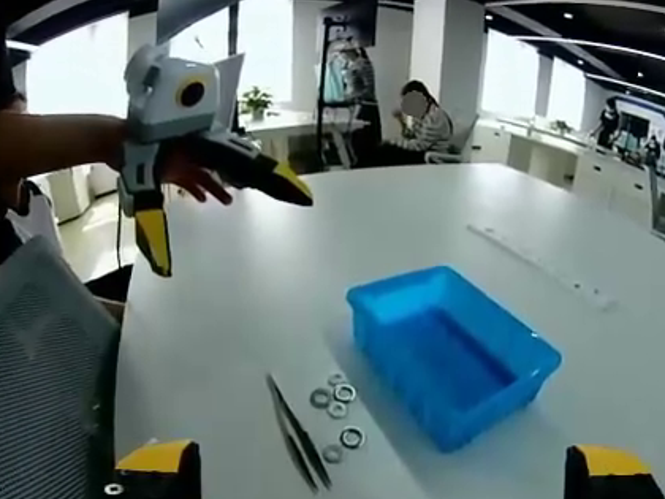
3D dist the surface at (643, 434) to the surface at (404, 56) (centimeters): 480
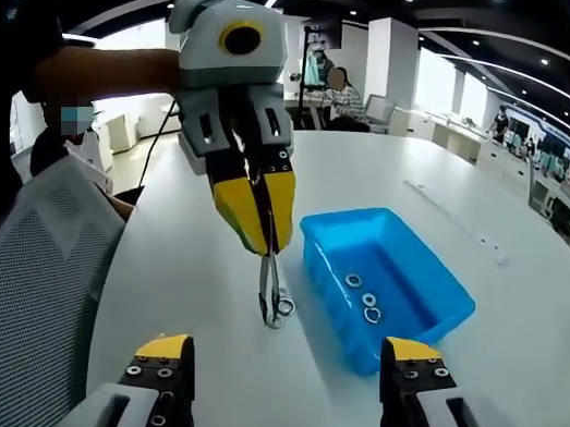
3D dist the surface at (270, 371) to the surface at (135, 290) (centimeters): 17
